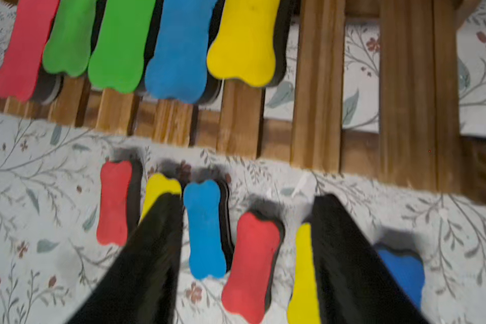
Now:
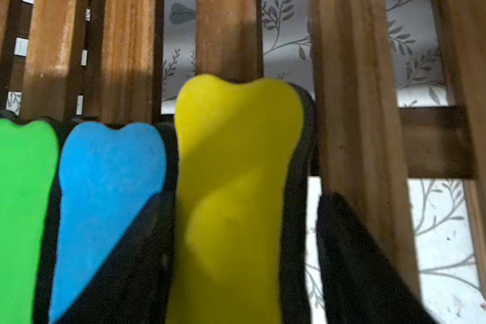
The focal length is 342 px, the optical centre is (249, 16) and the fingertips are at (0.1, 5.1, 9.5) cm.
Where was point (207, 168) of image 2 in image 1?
out of view
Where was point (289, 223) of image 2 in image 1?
[282, 8]
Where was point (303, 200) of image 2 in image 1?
[291, 8]
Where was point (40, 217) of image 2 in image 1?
[150, 11]
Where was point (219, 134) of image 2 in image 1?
out of view
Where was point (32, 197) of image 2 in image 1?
[146, 1]
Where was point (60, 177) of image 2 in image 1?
out of view
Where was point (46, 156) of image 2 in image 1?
out of view
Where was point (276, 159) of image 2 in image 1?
out of view
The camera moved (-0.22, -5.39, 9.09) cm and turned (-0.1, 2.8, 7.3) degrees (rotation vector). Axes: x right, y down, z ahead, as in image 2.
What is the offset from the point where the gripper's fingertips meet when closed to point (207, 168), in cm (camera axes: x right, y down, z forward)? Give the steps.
Same point in image 1: out of view, so can't triangulate
Estimated depth ~ 9.0 cm
Right of the camera ~ -1.1 cm
Down from the camera ~ 3.7 cm
Offset = (right, down, depth) - fingertips = (-1.1, 3.7, 9.0) - (0.1, 5.1, 9.5) = (-1.2, -1.4, -0.5) cm
Between the fingers? maybe
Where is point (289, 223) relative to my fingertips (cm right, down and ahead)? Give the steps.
Same point in image 1: (282, 8)
Lens distortion: small
Without the rotation = (282, 8) rotated by (0.1, -2.8, -7.3) degrees = (264, 4)
Shift in y = 4 - 223 = -219 px
Pixels from centre = 4 - 16 = -12 px
Depth = (focal length * move down - pixels from centre * move ahead) / shift = (342 * (-5.39) - (-12) * 9.09) / (-219) = (-1843.38 - (-109.08)) / (-219) = -1734.3 / (-219) = 7.9 cm
Right of the camera ~ 0.9 cm
Down from the camera ~ 4.5 cm
Offset = (right, down, depth) - fingertips = (0.9, 4.5, 7.9) - (0.1, 5.1, 9.5) = (0.8, -0.6, -1.6) cm
Between the fingers? maybe
